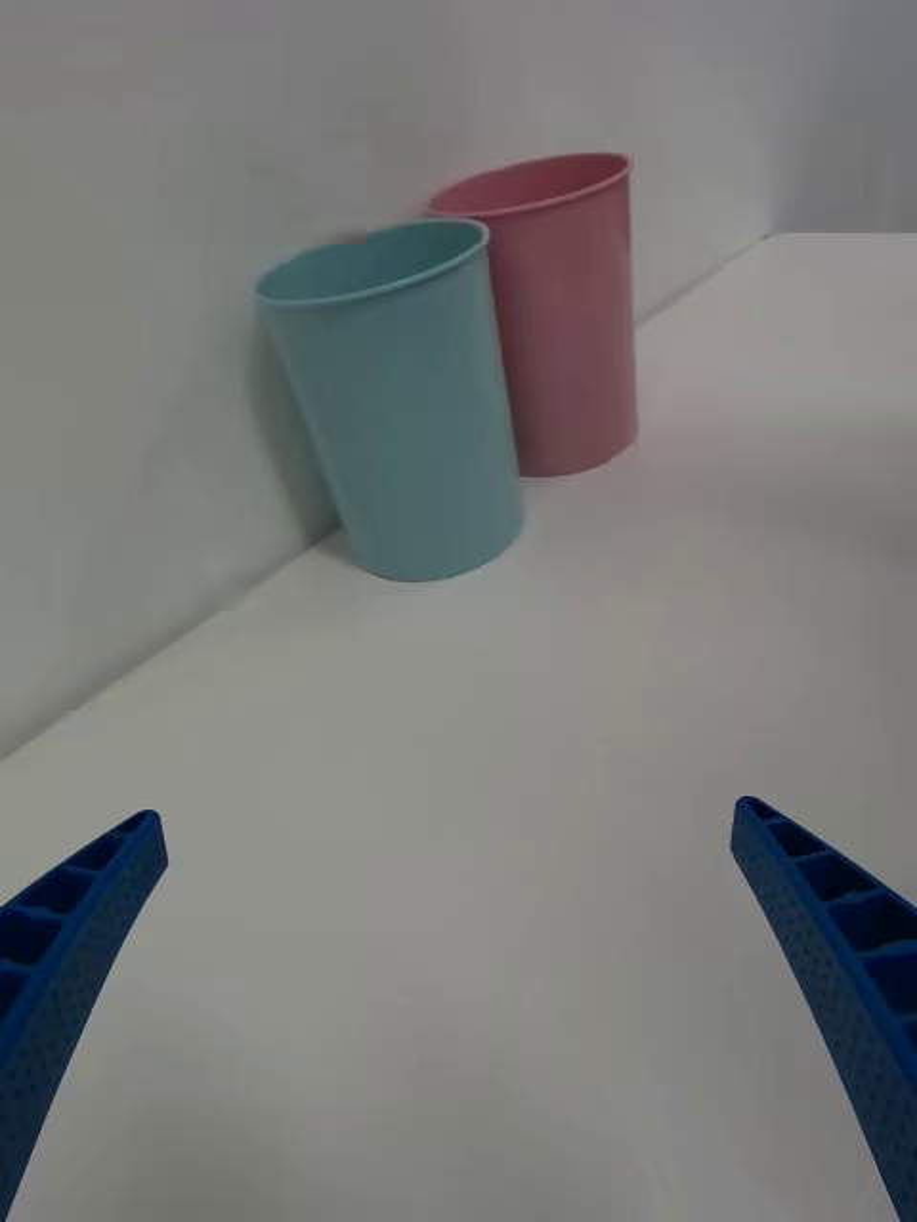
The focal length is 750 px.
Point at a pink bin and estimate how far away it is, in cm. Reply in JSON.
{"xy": [554, 316], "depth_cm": 57.7}
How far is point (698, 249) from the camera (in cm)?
91.5
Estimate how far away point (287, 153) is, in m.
0.534
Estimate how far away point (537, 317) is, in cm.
57.8
